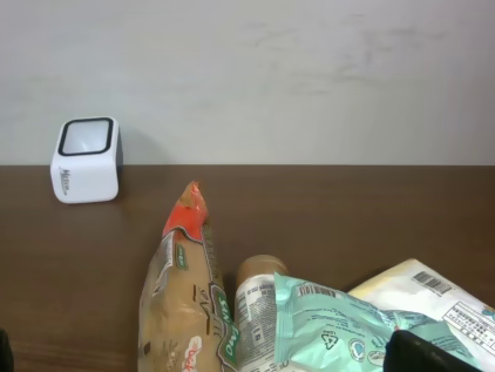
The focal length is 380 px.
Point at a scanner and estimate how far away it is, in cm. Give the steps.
Position in the image: (85, 159)
Edges: (52, 160), (121, 160)
Span in the image = 121 - 52 = 69 px
True span ~ 9.4 cm
Distance = focal length * true span / span in the image = 380 * 9.4 / 69 = 51.8 cm
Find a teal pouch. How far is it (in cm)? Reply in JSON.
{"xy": [339, 340], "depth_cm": 22.0}
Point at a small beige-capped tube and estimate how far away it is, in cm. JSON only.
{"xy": [260, 298], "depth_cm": 28.1}
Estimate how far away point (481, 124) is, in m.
0.552
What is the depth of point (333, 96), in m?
0.560
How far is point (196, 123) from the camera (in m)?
0.608
